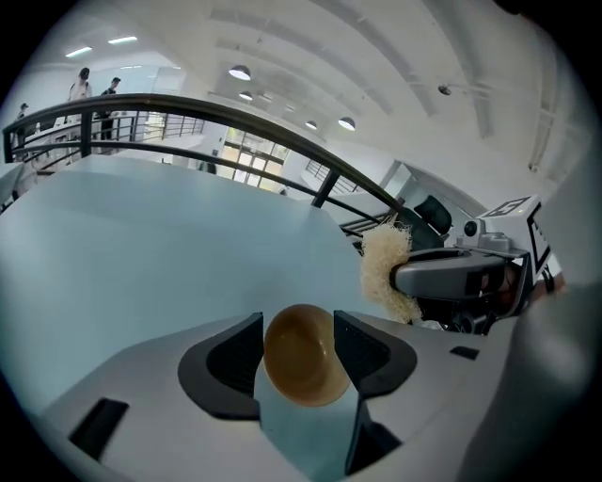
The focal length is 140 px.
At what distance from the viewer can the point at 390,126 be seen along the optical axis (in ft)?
10.510

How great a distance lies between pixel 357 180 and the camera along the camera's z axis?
0.803 meters

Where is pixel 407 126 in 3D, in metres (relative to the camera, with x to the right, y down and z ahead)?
(3.067, -3.256, 2.755)

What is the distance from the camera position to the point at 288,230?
1.402 feet

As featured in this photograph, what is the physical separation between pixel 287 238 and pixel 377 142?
5277 mm

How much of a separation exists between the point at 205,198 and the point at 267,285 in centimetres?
31.5

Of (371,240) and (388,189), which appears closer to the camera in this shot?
(371,240)

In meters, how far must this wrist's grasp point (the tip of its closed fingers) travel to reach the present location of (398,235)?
0.100

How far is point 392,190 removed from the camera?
4.315 metres

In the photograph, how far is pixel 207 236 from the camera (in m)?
0.263

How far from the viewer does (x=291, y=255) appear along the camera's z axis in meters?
0.342

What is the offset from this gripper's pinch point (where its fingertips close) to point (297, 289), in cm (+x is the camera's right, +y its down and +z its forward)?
(-1.1, 4.1, 16.2)

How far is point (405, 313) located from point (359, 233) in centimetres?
121.9

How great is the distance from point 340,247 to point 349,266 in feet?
0.310

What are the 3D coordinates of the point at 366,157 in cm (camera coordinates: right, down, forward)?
(228.0, -285.5, 415.2)

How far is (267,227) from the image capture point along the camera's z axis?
389mm

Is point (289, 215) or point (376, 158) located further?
point (376, 158)

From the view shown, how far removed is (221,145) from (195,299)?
26.782 ft

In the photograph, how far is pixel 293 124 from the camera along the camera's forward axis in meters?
5.280

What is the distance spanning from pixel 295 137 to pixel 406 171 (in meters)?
5.240

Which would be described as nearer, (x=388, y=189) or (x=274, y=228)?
(x=274, y=228)

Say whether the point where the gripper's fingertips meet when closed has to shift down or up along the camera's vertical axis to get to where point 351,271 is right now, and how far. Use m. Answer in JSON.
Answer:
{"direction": "down", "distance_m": 0.037}

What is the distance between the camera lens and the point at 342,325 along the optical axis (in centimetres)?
7.5

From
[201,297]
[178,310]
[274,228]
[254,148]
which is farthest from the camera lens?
[254,148]

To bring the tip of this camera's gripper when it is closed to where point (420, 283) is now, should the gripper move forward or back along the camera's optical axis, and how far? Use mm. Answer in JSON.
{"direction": "back", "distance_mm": 24}

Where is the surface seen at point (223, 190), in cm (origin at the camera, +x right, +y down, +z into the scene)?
(-25.6, -17.2, 43.2)

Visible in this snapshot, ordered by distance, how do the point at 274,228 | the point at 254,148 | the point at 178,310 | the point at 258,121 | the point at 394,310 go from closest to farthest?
the point at 394,310 → the point at 178,310 → the point at 274,228 → the point at 258,121 → the point at 254,148
